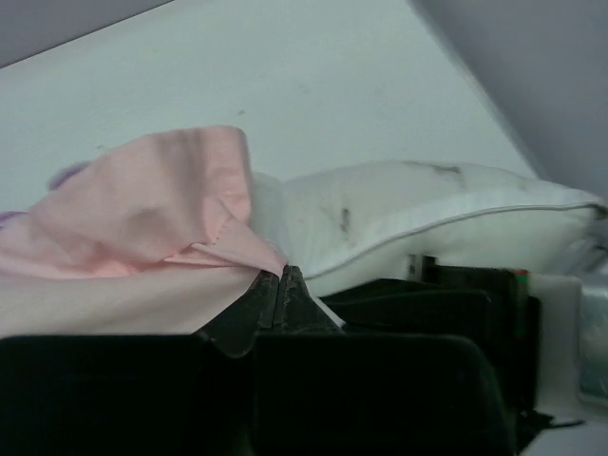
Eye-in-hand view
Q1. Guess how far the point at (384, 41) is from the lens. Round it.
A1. About 65 centimetres from the camera.

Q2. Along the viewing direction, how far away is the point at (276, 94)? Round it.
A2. I'd estimate 59 centimetres.

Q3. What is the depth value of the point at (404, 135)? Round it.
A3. The depth is 62 centimetres.

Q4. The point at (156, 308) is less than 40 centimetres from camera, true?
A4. Yes.

